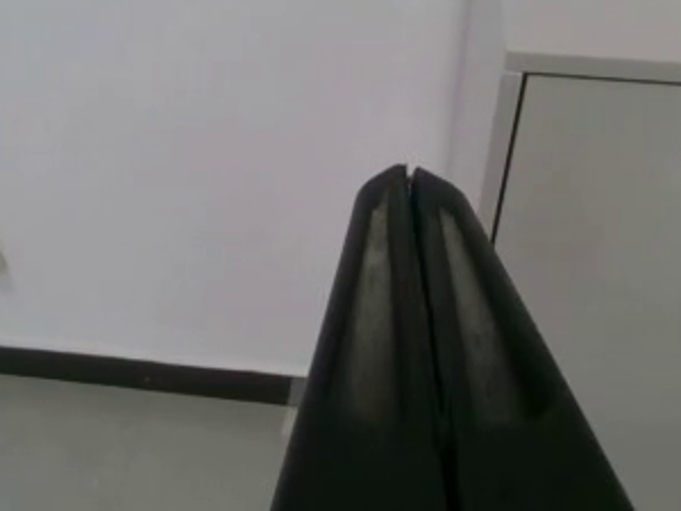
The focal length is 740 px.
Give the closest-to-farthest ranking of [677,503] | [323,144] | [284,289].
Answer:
[677,503] → [323,144] → [284,289]

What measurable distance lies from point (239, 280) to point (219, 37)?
27.8cm

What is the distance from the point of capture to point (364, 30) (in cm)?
53.8

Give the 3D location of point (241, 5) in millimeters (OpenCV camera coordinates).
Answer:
(-72, -182, 535)

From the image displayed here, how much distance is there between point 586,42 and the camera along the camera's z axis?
26.2cm

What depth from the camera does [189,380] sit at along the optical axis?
89.7 centimetres

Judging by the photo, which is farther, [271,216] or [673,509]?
[271,216]

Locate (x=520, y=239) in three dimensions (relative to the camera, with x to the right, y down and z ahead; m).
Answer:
(0.079, -0.007, 0.326)

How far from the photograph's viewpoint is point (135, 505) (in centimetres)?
82.9

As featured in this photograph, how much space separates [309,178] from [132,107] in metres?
0.159

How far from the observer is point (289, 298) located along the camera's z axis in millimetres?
772

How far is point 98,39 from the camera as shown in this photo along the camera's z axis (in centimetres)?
56.8

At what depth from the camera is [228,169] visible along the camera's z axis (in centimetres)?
65.0

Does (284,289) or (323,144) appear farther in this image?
(284,289)

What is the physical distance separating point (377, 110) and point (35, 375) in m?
0.590

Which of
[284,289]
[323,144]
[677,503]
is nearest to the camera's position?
[677,503]

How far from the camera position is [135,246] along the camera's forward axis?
741 mm

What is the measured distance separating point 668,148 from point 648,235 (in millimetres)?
48

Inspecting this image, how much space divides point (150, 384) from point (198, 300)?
0.587ft

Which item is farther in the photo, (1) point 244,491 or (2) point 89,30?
(1) point 244,491

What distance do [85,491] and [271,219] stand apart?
397 mm

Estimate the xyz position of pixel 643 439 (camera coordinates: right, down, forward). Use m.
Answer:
(0.180, 0.109, 0.446)

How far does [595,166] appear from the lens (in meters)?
0.293
